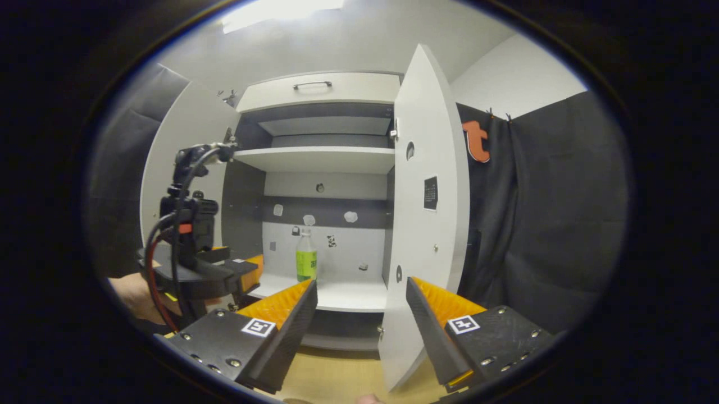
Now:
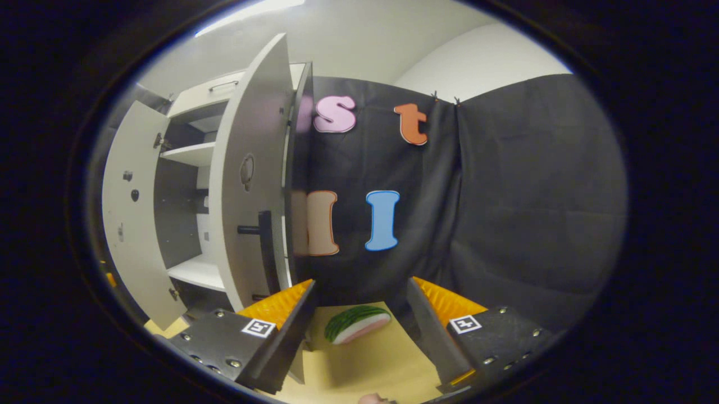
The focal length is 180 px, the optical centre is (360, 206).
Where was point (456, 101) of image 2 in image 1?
[508, 118]
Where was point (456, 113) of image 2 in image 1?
[509, 130]
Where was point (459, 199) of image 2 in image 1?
[515, 213]
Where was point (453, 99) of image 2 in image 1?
[505, 116]
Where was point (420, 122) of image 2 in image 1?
[482, 140]
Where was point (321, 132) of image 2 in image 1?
hidden
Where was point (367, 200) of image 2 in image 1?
hidden
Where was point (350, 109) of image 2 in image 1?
hidden
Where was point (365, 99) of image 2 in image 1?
hidden
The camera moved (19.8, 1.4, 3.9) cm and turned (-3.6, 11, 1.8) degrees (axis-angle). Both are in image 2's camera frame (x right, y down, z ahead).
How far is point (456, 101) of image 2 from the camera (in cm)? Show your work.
In image 1: (508, 118)
Lens distortion: too large to triangulate
Depth by eye: about 85.9 cm
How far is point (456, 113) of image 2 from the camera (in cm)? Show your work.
In image 1: (509, 130)
Lens distortion: too large to triangulate
Depth by eye: about 86.5 cm
